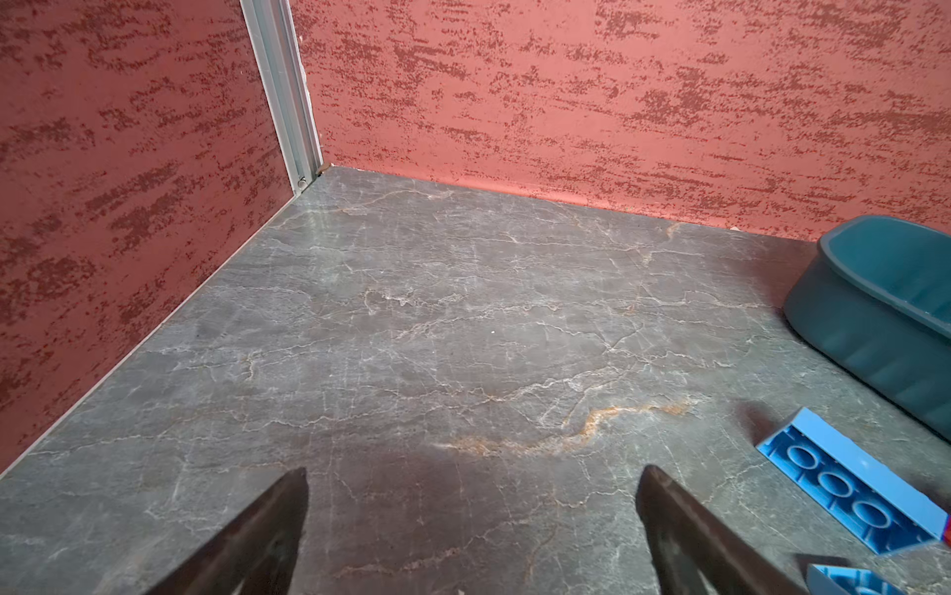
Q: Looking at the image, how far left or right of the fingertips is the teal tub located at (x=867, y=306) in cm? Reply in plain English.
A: Just about 28 centimeters to the right.
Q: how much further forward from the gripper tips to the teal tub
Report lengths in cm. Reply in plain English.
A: Close to 14 centimeters.
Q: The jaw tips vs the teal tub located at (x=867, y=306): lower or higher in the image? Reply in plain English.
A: The jaw tips are lower in the image.
